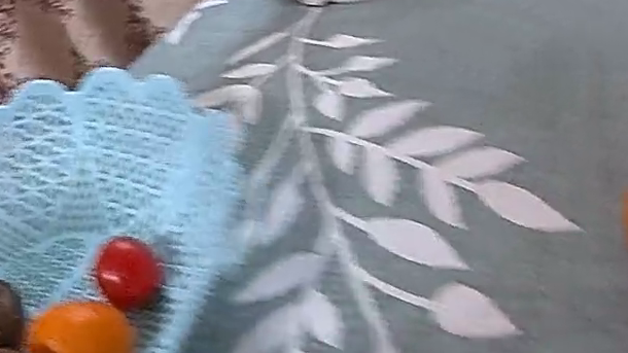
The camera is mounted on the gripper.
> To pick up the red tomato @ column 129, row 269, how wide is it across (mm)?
around 25 millimeters
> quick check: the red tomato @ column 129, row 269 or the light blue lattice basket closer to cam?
the red tomato
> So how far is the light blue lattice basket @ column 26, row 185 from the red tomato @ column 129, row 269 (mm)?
around 103 millimeters
